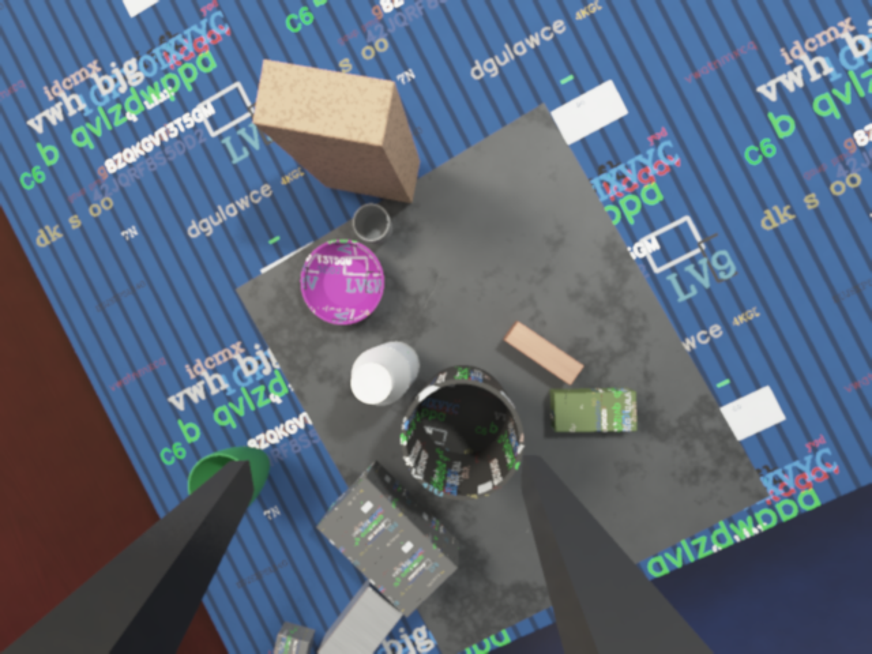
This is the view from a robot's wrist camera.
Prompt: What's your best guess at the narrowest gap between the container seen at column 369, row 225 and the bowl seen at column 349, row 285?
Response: 0.005 m

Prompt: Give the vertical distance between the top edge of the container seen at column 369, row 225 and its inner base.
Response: 0.027 m

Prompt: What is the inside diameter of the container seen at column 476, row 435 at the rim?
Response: 0.085 m

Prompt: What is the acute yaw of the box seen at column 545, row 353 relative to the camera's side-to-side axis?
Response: 34°

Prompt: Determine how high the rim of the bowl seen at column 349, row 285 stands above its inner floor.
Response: 0.017 m

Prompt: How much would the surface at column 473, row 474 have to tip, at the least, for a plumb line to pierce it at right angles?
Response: 89°

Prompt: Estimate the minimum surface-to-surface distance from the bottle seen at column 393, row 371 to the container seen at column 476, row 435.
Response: 0.010 m

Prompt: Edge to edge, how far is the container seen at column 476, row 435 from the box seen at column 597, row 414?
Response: 0.039 m

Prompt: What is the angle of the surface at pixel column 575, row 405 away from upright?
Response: 90°

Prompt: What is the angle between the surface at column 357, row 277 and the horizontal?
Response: 0°

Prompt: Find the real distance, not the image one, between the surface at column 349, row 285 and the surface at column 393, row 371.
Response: 0.129 m

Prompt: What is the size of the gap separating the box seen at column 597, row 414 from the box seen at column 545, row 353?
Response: 0.007 m

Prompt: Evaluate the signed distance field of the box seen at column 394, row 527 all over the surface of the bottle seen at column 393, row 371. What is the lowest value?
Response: 0.073 m

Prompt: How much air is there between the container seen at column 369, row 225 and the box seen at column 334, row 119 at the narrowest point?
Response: 0.013 m

